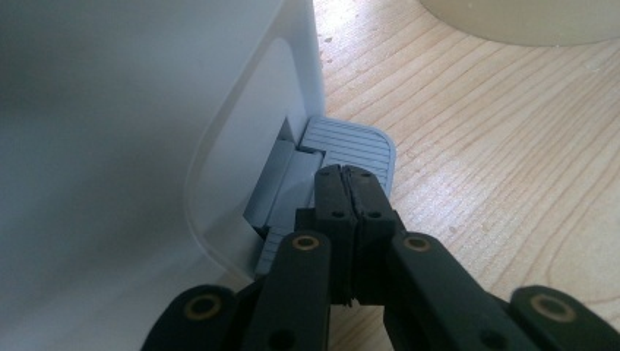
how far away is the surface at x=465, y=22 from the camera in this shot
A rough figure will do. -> 16 centimeters.
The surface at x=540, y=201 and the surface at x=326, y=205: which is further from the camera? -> The surface at x=540, y=201.
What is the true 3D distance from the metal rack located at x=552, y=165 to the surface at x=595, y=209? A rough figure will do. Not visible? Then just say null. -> null
